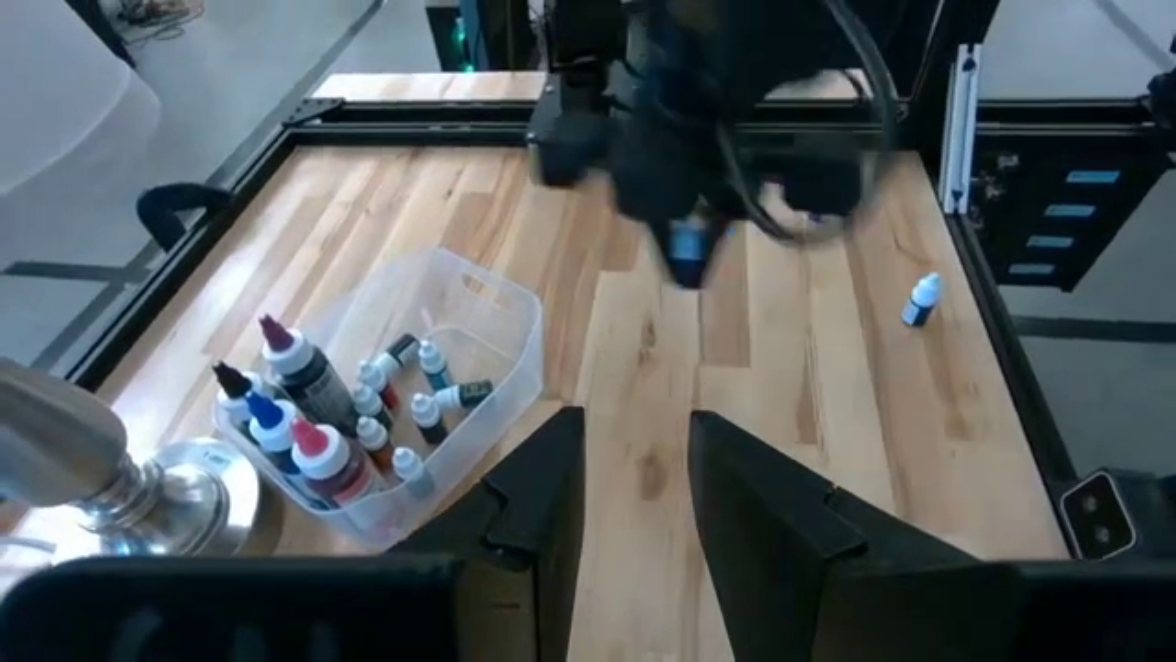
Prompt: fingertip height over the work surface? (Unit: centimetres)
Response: 28.7

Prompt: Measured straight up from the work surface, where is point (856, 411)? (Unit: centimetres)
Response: 0.0

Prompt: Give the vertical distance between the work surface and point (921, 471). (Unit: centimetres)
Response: 0.0

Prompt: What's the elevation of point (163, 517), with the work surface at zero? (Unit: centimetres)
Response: 6.1

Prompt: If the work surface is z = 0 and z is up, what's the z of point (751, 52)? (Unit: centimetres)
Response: 27.3

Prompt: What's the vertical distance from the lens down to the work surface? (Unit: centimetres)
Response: 38.3

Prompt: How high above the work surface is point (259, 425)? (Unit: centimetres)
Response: 10.8

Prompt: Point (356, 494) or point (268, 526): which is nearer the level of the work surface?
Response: point (268, 526)

